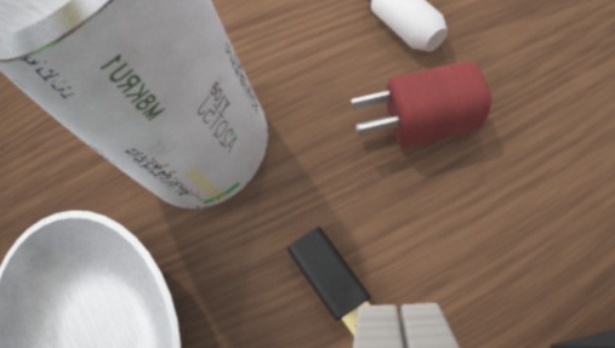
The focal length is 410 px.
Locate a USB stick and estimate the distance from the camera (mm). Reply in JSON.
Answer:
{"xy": [330, 277], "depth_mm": 156}

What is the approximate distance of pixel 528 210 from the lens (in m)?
0.161

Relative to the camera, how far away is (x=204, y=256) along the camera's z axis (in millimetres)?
176

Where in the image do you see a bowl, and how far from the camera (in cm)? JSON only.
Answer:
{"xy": [83, 325], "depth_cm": 16.8}

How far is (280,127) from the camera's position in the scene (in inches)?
7.62

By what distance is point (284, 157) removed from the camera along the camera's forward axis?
18.8 centimetres

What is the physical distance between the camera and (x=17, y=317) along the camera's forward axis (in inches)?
6.38

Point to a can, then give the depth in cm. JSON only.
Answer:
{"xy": [126, 46], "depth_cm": 8.8}

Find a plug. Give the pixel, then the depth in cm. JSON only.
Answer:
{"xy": [431, 104], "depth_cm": 15.4}

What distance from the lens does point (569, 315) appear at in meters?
0.141

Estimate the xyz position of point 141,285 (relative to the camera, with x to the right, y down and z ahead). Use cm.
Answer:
(-7.3, 5.0, 16.7)

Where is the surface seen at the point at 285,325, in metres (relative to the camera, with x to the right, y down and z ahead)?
(-0.010, 0.062, 0.161)

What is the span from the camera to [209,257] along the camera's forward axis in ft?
0.577

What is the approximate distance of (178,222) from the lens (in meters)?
0.184
